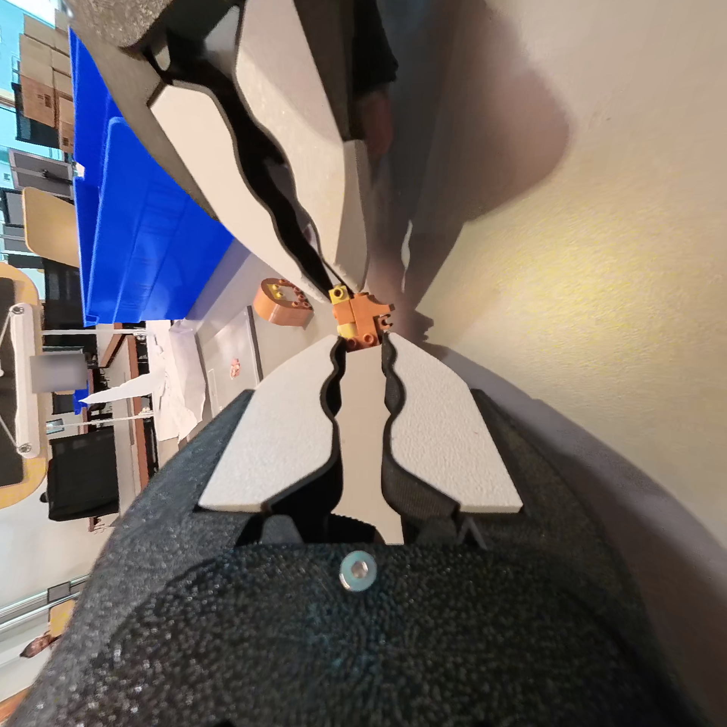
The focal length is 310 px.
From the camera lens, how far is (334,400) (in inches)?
4.08

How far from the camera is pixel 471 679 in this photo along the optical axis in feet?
0.13

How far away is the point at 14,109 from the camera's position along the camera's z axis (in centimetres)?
443.9

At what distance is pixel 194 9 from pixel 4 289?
1.850 feet

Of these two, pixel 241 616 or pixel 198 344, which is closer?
pixel 241 616

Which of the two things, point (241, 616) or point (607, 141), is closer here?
point (241, 616)

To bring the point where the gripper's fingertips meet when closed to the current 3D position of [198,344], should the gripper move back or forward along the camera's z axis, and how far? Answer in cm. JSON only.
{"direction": "forward", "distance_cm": 24.3}

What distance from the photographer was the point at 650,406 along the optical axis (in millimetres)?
95

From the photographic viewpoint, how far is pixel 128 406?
152.2cm

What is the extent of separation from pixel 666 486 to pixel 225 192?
18.2cm

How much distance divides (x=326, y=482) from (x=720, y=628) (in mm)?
120

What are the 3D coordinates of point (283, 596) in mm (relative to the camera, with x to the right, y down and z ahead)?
(-12, 35, 46)

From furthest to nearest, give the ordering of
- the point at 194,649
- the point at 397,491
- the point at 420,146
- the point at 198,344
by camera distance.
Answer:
the point at 198,344
the point at 420,146
the point at 397,491
the point at 194,649

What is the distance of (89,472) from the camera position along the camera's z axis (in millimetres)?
2093

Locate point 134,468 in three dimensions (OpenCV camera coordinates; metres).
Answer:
(-1.118, 0.514, 1.487)

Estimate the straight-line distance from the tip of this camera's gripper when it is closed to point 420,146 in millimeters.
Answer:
100

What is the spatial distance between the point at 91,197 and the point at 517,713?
58.5cm

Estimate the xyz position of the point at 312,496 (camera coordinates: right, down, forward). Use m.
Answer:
(-0.012, 0.030, 0.069)

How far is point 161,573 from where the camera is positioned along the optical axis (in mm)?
52

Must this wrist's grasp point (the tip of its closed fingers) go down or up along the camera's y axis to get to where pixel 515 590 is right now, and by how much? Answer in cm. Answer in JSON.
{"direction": "down", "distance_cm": 4.6}

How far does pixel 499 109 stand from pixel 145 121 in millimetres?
137

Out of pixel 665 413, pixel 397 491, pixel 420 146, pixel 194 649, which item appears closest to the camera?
pixel 194 649

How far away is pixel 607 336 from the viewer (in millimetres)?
102

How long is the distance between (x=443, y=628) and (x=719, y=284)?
113 millimetres

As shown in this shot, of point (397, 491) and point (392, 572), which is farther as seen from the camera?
point (397, 491)

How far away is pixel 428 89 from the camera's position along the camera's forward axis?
0.477ft

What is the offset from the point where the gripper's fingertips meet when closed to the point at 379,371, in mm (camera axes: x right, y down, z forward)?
(10, 15, 31)
